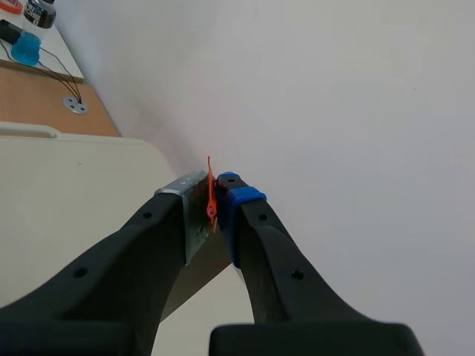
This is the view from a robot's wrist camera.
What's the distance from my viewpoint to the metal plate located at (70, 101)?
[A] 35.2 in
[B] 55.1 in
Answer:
[A] 35.2 in
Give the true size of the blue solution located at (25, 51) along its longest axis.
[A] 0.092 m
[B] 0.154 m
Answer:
[A] 0.092 m
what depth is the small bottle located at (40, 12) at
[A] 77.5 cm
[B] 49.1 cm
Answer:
[A] 77.5 cm
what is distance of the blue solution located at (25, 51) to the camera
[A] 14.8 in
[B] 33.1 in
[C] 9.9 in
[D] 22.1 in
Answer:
[B] 33.1 in
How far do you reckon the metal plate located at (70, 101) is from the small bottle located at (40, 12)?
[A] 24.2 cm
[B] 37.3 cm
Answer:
[A] 24.2 cm
